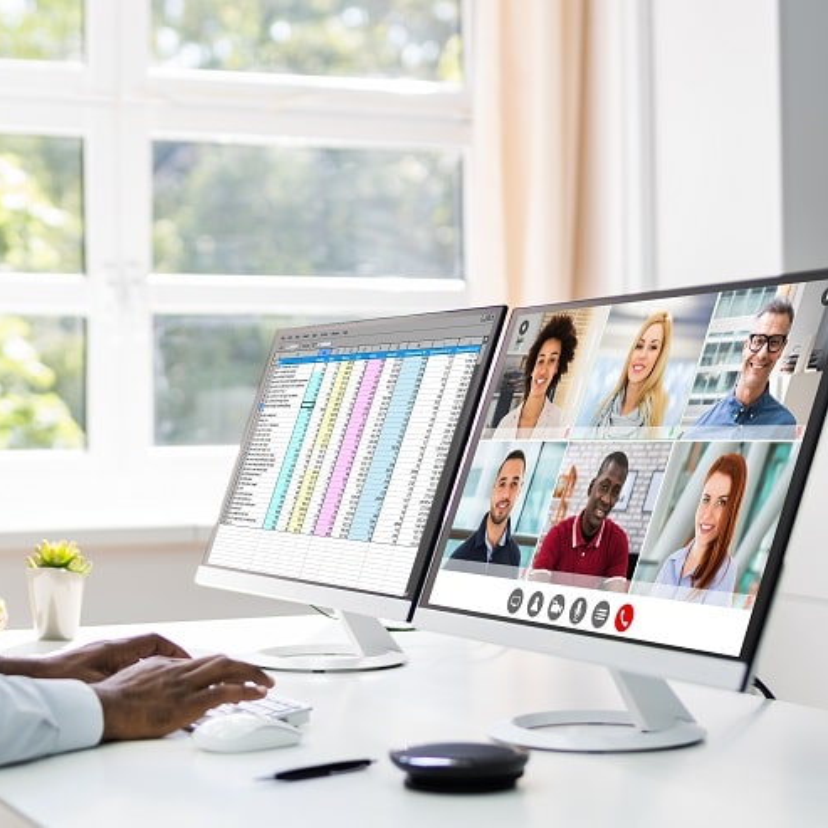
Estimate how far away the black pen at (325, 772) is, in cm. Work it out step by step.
Edge pixels: (267, 780), (374, 761)
Actual size parallel to the image plane ≈ 9.0 cm
Apparent size = √((374 − 267)² + (780 − 761)²) = 109 px
Focal length ≈ 1760 px
Depth = focal length × actual size / apparent size = 1760 × 9.0 / 109 = 145.3 cm
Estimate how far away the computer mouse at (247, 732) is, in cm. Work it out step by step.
Edge pixels: (191, 734), (302, 734)
Actual size parallel to the image plane ≈ 9.8 cm
Apparent size = 302 − 191 = 111 px
Depth = focal length × actual size / apparent size = 1760 × 9.8 / 111 = 155.4 cm
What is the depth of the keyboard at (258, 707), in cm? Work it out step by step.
Edge pixels: (209, 710), (309, 720)
Actual size parallel to the image plane ≈ 9.5 cm
Apparent size = √((309 − 209)² + (720 − 710)²) = 100 px
Depth = focal length × actual size / apparent size = 1760 × 9.5 / 100 = 167.2 cm
